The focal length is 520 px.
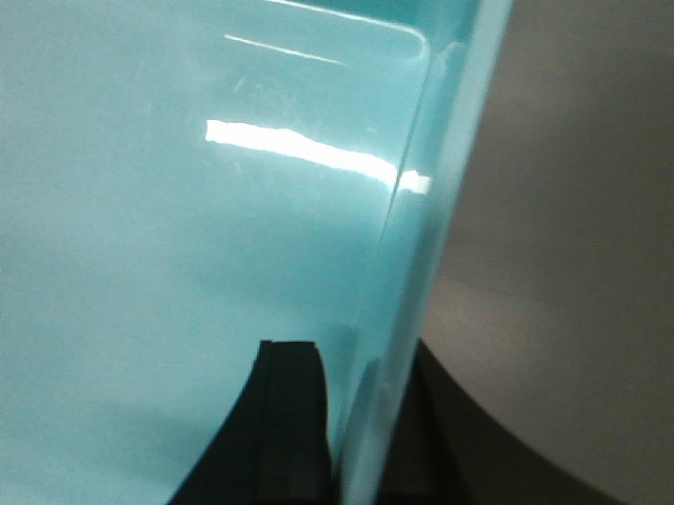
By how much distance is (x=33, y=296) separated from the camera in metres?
0.189

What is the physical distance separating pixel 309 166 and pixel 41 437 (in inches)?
5.41

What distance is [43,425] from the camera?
7.44 inches

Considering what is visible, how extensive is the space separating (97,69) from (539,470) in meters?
0.182

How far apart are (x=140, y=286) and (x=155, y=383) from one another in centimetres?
3.5

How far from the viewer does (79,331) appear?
0.616ft

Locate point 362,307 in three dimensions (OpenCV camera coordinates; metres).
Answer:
(0.010, 0.027, 0.195)

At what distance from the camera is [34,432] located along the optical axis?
190 millimetres

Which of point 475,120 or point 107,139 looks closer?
point 107,139

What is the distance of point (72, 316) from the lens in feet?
0.617

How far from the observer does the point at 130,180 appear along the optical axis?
0.180m

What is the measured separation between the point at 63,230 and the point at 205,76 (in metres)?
0.074

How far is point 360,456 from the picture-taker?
0.075 m

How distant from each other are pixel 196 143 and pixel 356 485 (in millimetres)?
136

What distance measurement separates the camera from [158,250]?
183 mm

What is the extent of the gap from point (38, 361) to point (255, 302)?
8.1 cm

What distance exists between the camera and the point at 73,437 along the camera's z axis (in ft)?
0.621

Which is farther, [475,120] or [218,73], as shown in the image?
[475,120]

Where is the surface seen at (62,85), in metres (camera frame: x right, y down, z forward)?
(-0.097, -0.053, 0.186)

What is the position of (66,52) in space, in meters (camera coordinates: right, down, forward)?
(-0.096, -0.066, 0.188)
